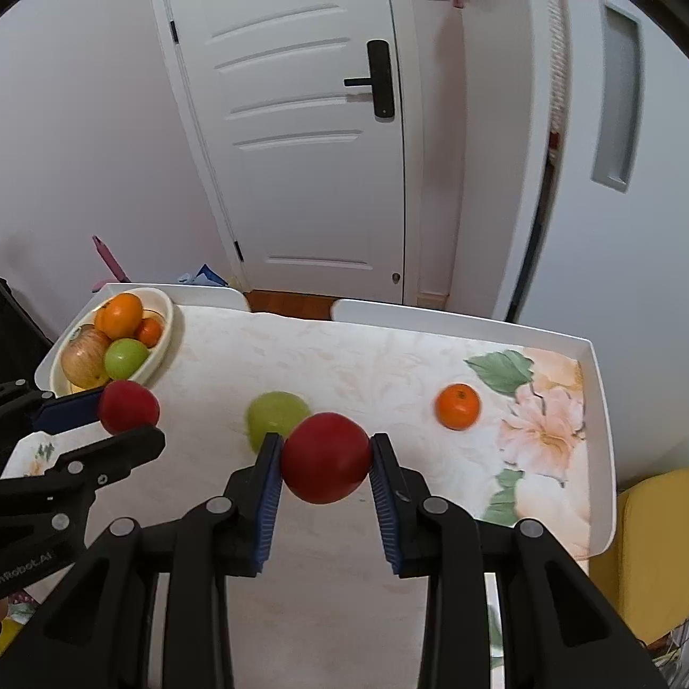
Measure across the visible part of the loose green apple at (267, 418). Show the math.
Physical size: about 4.9 cm
Edges: (246, 429), (304, 401)
Size in pixels = sqrt((304 - 246)^2 + (429 - 401)^2) = 64 px
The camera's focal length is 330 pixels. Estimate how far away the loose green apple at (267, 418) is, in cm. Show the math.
Depth = focal length * physical size / size in pixels = 330 * 4.9 / 64 = 25.3 cm
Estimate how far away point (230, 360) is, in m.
0.33
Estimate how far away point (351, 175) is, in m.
1.00
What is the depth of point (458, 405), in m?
0.24
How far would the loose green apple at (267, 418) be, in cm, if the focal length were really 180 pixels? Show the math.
Depth = focal length * physical size / size in pixels = 180 * 4.9 / 64 = 13.8 cm
